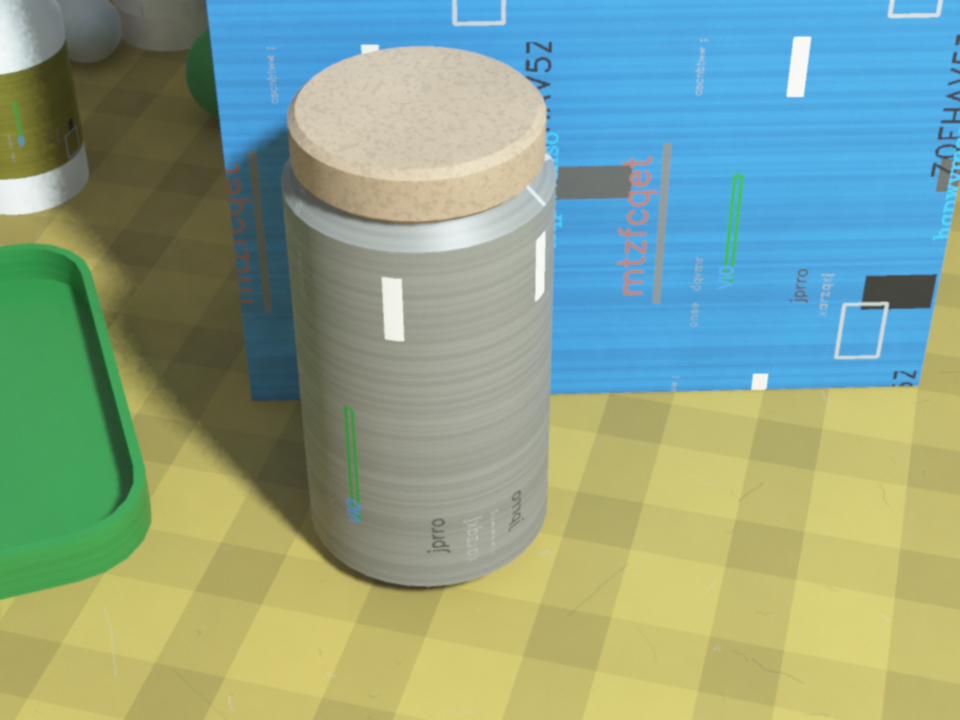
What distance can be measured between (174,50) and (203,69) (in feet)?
0.26

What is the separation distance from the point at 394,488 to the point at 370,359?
42mm

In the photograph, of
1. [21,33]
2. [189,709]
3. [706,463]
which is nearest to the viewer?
[189,709]

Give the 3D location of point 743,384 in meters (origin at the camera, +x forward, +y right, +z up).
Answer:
(0.546, 0.084, -0.008)

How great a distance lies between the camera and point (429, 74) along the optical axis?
43.0cm

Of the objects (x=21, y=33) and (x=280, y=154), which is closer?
(x=280, y=154)

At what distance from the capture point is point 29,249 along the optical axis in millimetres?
586

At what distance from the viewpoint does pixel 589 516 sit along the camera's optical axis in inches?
19.80

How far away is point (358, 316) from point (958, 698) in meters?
0.19

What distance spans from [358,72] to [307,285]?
5.5cm

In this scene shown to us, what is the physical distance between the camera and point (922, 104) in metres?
0.48

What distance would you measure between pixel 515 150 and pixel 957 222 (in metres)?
0.28

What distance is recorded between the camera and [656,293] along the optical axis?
523 mm

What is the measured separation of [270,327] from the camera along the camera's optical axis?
526 mm

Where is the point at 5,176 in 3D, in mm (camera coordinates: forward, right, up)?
(620, -171, 66)

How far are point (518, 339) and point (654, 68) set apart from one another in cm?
9.4

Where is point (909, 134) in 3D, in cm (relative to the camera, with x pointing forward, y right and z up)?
(49.0, 12.3, 6.4)

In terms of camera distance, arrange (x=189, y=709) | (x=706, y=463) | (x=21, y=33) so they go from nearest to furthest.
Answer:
(x=189, y=709)
(x=706, y=463)
(x=21, y=33)

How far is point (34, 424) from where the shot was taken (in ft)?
1.75

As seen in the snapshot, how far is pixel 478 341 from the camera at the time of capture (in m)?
0.42

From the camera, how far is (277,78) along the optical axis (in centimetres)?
47.3

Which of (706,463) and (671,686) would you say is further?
(706,463)

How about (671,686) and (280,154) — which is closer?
(671,686)
